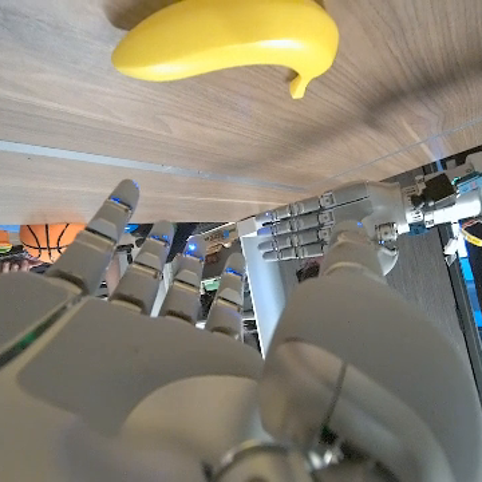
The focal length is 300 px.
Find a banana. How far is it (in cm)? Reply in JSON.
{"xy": [222, 44], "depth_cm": 17.3}
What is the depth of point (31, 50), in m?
0.18
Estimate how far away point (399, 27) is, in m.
0.24
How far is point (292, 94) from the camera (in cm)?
27.9
